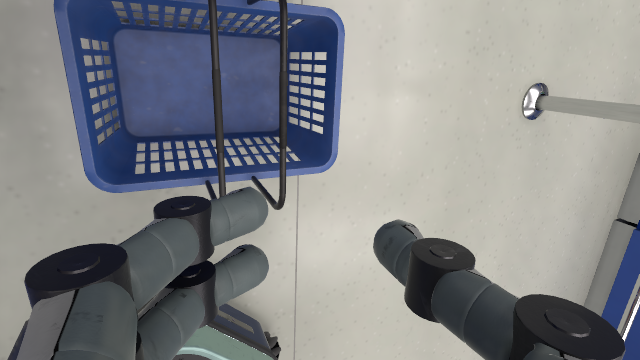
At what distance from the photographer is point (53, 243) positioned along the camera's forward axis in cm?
73.5

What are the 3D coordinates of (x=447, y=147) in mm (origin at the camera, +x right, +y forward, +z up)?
(417, 1123, 106)

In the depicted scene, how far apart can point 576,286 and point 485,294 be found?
2249 mm

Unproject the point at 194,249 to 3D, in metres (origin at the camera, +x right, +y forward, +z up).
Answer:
(-0.035, 0.095, -0.019)

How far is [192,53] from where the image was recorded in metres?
0.728

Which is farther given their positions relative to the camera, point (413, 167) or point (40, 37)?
point (413, 167)

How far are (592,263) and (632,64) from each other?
3.335 ft

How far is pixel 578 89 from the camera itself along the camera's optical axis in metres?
1.311

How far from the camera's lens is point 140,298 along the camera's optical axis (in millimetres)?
77

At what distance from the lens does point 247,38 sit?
2.505 feet

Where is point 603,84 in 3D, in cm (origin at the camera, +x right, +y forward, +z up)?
(112.9, 136.7, 38.0)

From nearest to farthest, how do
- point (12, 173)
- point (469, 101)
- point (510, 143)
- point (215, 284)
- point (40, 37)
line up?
point (215, 284) → point (40, 37) → point (12, 173) → point (469, 101) → point (510, 143)

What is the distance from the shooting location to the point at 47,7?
613 mm

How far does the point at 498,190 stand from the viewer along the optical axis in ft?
4.269

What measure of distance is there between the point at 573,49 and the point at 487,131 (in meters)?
0.452

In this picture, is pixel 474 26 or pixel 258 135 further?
pixel 474 26

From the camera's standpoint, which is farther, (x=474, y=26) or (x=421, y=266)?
(x=474, y=26)

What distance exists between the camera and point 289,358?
1125 mm

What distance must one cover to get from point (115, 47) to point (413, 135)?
0.792 m

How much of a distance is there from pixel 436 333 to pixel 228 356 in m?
1.013

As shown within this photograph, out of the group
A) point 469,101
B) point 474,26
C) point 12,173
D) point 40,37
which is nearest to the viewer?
point 40,37

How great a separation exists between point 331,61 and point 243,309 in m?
0.731

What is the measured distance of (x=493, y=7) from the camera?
3.356ft
